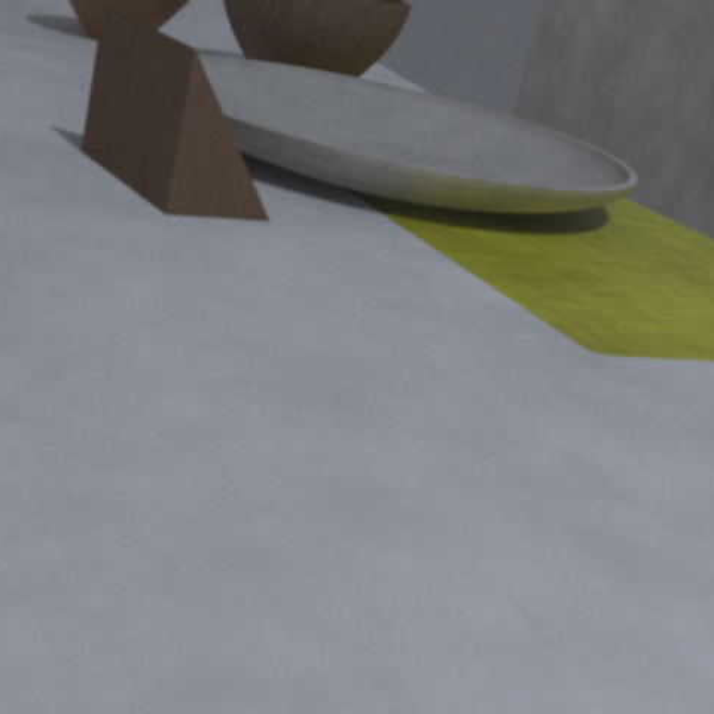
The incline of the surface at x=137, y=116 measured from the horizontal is 90 degrees.
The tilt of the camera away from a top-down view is 71 degrees.
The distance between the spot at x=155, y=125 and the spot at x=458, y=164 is 27 cm.
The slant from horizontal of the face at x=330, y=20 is 74 degrees.
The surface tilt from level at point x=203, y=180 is 90 degrees.
